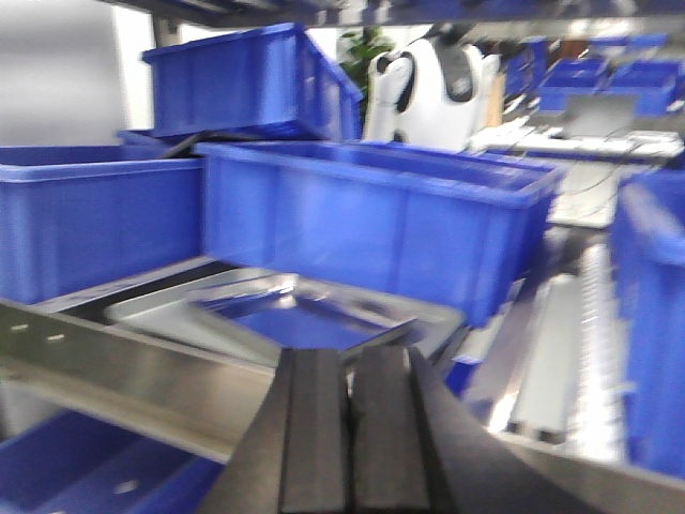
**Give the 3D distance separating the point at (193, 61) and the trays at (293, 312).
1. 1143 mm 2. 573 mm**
2

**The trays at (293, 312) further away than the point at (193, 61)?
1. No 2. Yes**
1

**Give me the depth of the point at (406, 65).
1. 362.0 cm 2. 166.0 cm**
2

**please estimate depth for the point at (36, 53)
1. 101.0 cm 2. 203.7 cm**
1

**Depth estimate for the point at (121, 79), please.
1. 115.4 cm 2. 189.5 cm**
1

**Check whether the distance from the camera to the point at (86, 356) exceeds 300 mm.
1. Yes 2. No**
1

